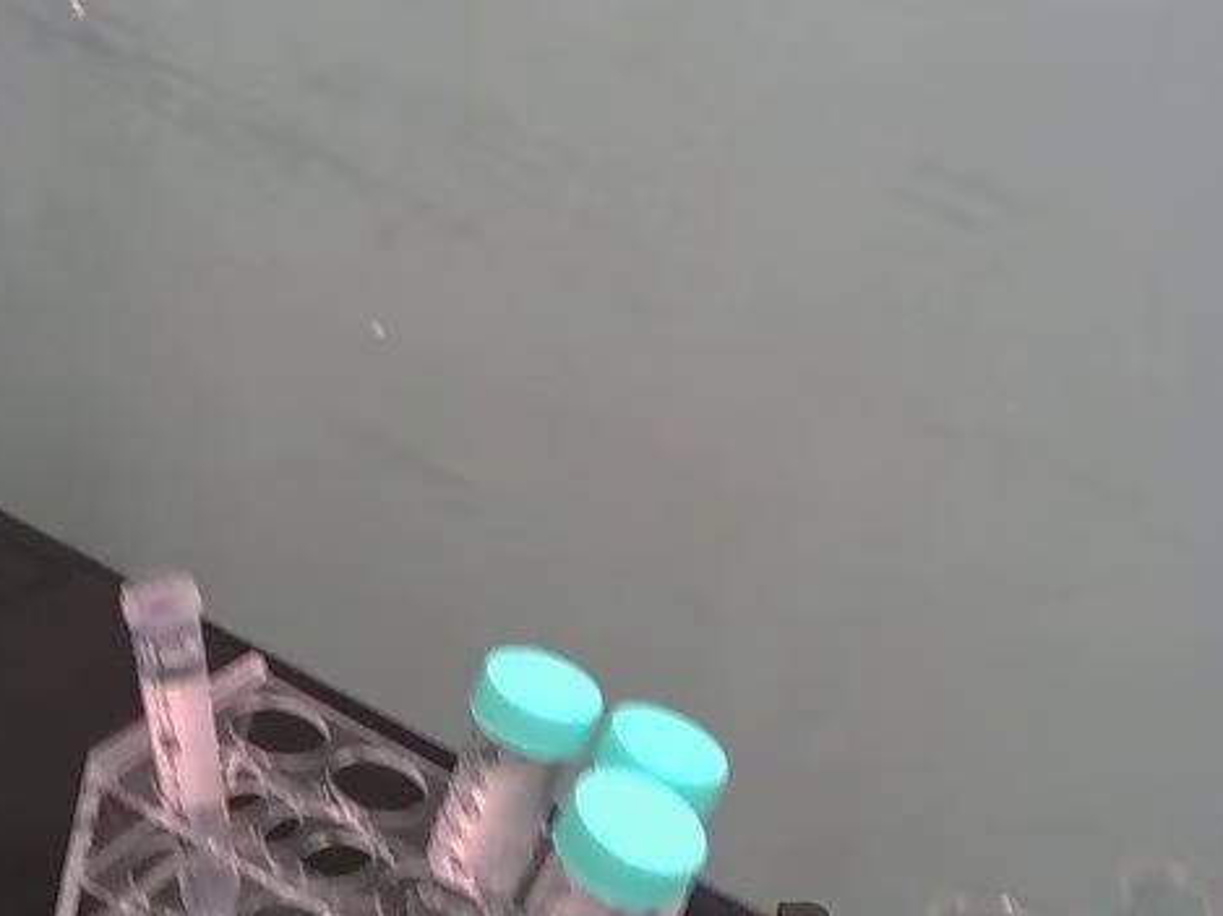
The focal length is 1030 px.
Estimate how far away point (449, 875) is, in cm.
28.9
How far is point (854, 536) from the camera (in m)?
0.710
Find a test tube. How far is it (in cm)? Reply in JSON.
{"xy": [165, 604], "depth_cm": 25.5}
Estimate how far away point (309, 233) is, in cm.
77.9
